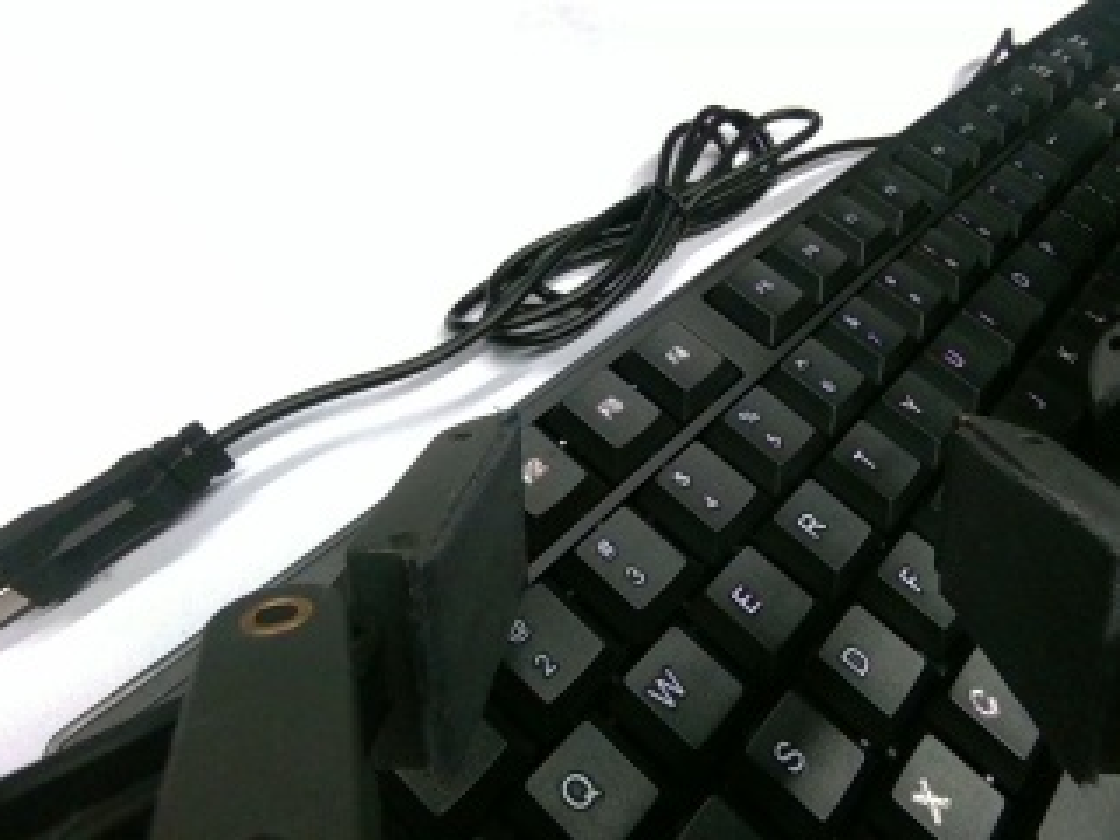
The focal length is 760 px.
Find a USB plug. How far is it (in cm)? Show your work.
Pixel: (71, 533)
Edge pixels: (50, 505), (94, 572)
Apparent size = √((94 − 50)² + (572 − 505)²) = 80 px
Physical size ≈ 1.3 cm
Distance = focal length × physical size ÷ apparent size = 760 × 1.3 ÷ 80 = 12.3 cm
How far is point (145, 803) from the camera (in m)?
0.055
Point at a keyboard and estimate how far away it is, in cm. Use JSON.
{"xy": [754, 691], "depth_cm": 11.3}
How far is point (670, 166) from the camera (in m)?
0.210
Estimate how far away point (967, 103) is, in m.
0.230
